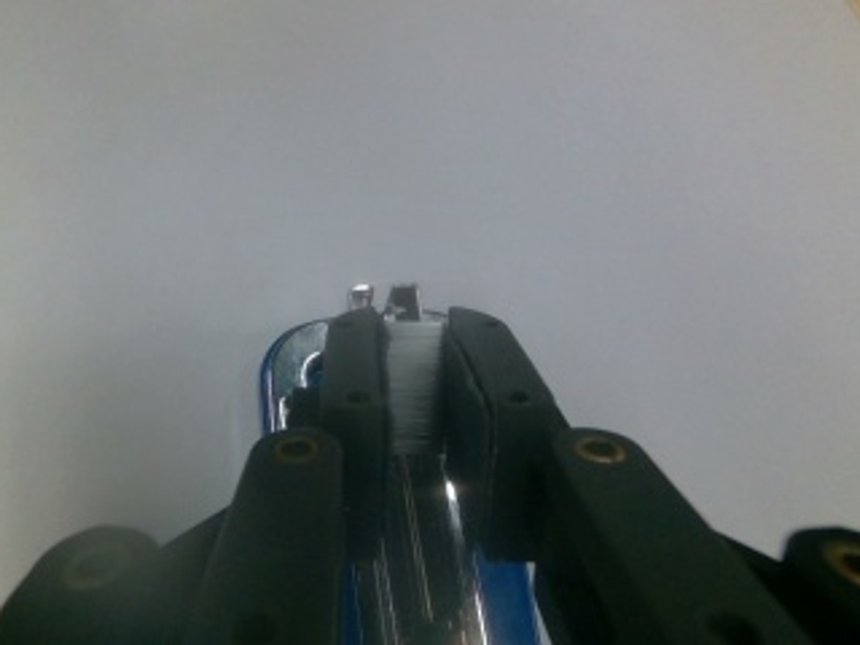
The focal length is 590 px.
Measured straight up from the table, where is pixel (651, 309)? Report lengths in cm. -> 0.0
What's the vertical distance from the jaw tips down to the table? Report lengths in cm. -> 4.4
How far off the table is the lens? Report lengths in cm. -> 14.9
